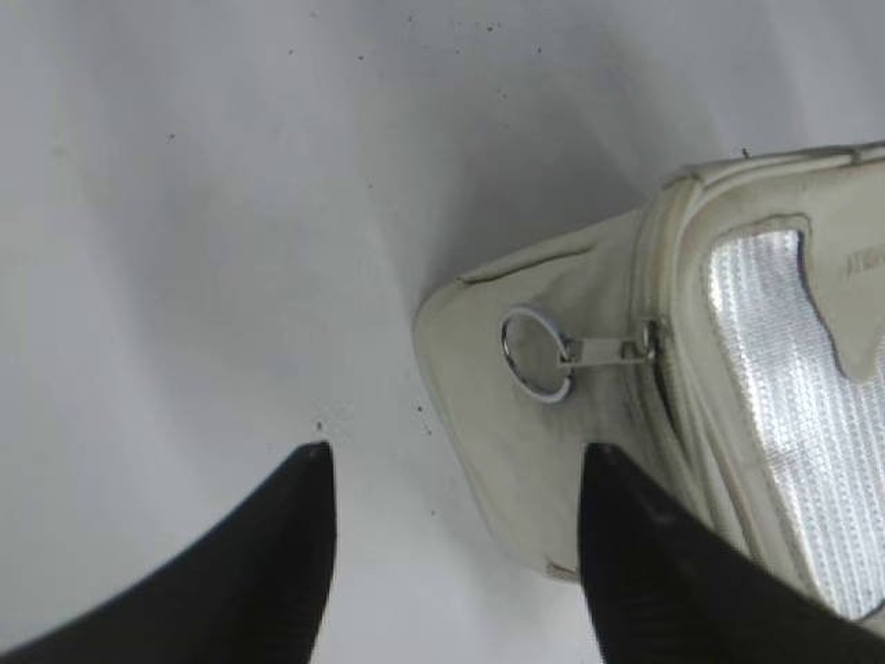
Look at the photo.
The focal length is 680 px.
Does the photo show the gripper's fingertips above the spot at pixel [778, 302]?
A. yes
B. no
B
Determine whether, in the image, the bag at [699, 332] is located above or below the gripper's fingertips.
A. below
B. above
B
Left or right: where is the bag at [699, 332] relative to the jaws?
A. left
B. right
B
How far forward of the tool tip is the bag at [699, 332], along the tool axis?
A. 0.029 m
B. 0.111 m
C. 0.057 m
C
